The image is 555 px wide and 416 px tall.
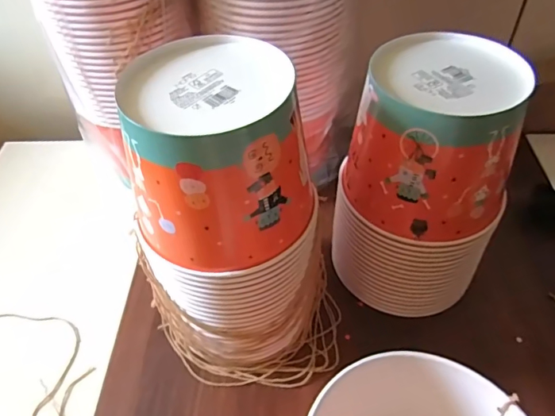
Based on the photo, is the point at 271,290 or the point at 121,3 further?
the point at 121,3

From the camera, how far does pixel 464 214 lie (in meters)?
0.42

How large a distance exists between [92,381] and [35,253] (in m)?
0.24

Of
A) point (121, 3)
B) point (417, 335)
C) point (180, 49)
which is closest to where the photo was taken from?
point (180, 49)

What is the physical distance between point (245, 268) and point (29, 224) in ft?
1.47

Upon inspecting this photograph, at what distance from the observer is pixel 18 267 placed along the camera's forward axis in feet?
2.04

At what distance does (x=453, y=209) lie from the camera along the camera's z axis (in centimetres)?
41.9

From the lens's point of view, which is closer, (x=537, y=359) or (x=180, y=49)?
(x=180, y=49)

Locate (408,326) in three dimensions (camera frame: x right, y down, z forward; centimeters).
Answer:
(14.8, 13.4, 53.3)

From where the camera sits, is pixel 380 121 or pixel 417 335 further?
pixel 417 335

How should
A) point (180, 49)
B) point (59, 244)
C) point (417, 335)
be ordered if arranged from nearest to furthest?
point (180, 49) → point (417, 335) → point (59, 244)

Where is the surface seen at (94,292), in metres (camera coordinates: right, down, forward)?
(-0.229, 0.105, 0.575)

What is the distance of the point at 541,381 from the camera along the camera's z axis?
0.49 meters

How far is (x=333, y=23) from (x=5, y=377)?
1.691 feet

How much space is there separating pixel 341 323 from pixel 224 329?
153mm

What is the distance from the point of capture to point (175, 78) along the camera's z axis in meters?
0.36

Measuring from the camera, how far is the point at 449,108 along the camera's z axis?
38.1 centimetres

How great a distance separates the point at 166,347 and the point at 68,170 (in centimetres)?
38.2

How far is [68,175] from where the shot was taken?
740 mm

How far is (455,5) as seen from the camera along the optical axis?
749 mm

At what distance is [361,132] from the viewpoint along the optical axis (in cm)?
43.3

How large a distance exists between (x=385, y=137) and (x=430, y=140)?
4.0 centimetres

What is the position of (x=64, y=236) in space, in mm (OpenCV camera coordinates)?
(-308, 42, 666)
